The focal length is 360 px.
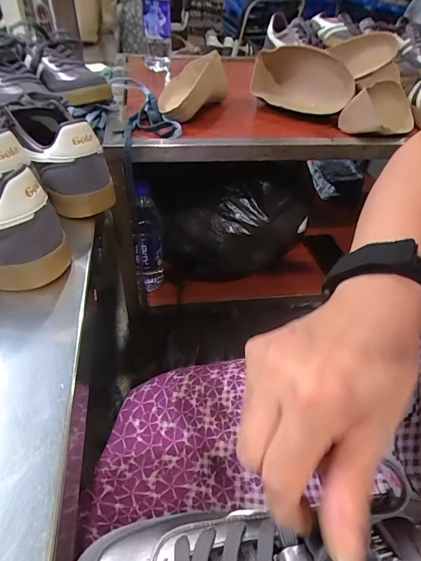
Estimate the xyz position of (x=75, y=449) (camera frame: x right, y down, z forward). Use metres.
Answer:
(-0.153, 0.192, 0.406)

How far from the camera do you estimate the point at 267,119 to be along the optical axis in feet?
1.969

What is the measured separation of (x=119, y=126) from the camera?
0.543 m

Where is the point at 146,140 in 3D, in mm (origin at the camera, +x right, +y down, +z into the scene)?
(-92, -201, 514)

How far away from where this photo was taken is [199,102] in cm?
57.8

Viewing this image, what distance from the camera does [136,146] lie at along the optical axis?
1.637ft

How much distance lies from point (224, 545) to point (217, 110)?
2.156 feet

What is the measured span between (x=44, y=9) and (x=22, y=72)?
21.2 centimetres

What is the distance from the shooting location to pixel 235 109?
668mm

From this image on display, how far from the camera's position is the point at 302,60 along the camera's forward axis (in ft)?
1.929

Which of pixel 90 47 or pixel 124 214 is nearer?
pixel 124 214

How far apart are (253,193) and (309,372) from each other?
22.77 inches

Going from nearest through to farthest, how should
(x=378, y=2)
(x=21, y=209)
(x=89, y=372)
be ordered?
1. (x=21, y=209)
2. (x=89, y=372)
3. (x=378, y=2)

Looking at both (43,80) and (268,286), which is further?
(268,286)

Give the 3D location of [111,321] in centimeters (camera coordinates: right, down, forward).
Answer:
(-33.1, 13.8, 119.8)

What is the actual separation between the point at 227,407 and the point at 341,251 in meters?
0.699

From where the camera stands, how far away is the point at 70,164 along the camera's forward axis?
0.364 m

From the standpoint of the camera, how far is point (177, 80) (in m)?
0.657

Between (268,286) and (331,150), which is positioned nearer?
(331,150)

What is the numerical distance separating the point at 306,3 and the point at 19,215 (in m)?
1.836

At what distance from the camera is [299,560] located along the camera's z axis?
167mm

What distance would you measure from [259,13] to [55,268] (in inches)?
72.18

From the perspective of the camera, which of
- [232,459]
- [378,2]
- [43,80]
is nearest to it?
[232,459]
